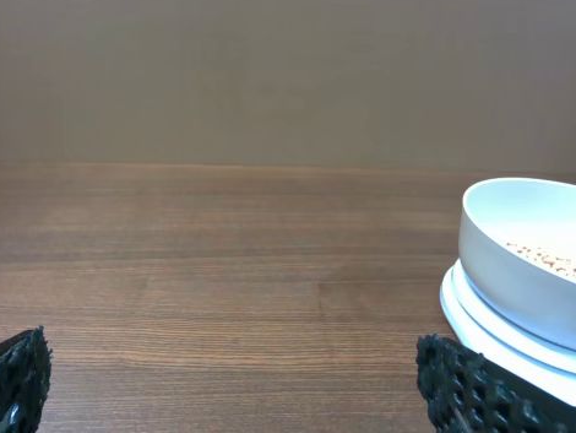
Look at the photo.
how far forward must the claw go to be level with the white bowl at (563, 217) 24.4 centimeters more.
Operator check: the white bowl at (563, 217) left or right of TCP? Right, that's it.
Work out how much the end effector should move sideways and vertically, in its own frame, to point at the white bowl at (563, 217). Shift 28.4 centimeters right and 8.6 centimeters down.
